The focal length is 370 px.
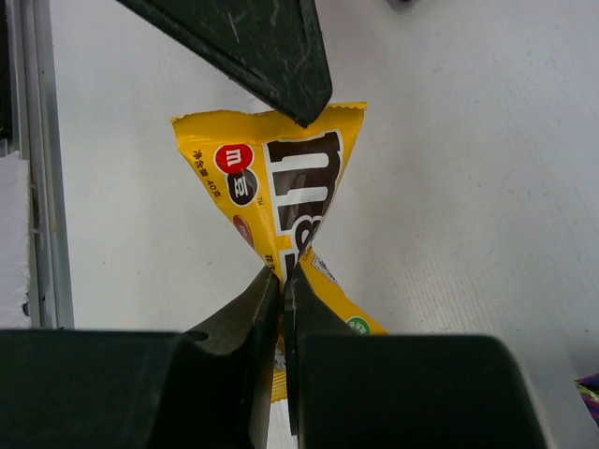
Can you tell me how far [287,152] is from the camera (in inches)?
4.82

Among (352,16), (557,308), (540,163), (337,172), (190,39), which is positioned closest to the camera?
(190,39)

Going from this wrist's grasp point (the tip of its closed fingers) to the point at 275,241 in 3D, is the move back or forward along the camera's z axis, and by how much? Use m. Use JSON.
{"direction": "back", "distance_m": 0.026}

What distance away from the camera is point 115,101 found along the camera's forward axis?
1.180ft

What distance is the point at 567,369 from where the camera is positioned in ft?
0.715

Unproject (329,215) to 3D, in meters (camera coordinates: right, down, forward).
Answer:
(0.023, -0.011, 0.278)

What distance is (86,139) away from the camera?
35.8 cm

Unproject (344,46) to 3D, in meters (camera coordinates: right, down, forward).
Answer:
(0.038, -0.156, 0.309)

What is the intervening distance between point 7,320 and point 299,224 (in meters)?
0.344

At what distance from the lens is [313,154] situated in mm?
124

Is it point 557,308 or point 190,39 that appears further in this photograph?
point 557,308

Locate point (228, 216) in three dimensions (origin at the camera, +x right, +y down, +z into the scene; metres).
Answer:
(-0.025, -0.005, 0.127)

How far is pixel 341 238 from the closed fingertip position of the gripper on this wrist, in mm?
128

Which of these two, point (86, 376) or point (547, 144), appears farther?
point (547, 144)

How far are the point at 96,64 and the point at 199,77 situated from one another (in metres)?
0.129

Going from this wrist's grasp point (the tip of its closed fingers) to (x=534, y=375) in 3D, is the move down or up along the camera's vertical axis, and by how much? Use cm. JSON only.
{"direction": "down", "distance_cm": 7.2}

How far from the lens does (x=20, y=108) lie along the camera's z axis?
1.290ft

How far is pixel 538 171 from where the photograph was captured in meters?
0.248

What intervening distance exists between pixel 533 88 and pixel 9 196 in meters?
0.479

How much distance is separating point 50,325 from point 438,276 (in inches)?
12.97

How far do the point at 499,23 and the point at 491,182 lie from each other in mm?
130

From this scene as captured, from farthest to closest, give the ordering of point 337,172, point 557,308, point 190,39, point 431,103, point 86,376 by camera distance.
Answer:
point 431,103 > point 557,308 > point 337,172 > point 190,39 > point 86,376

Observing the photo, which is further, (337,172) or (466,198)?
(466,198)

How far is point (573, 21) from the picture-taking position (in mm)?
265

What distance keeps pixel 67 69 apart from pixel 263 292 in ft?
1.357

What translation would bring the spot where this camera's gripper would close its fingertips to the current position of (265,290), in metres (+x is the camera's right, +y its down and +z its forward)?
(-0.004, 0.001, -0.041)

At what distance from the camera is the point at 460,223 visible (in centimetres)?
25.3
